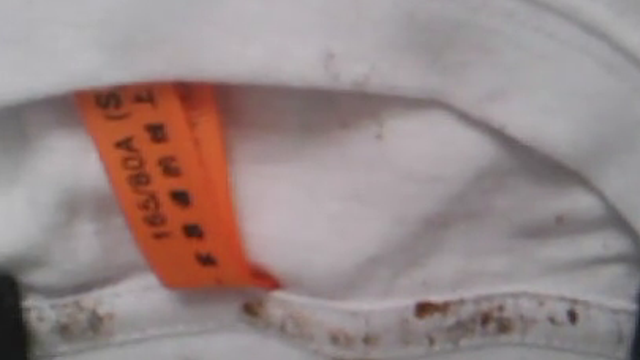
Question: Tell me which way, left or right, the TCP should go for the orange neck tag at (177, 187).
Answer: left

